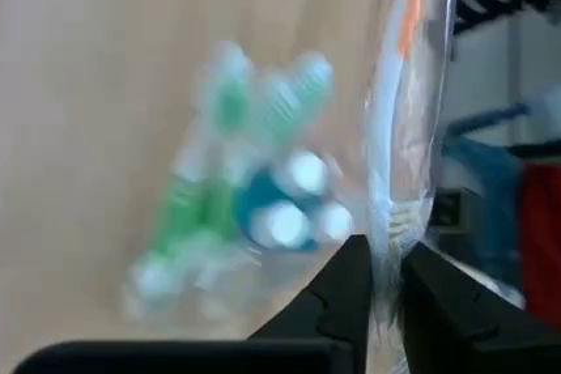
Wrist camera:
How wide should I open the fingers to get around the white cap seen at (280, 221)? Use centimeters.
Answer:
3.2
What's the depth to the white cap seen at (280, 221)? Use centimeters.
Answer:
23.4
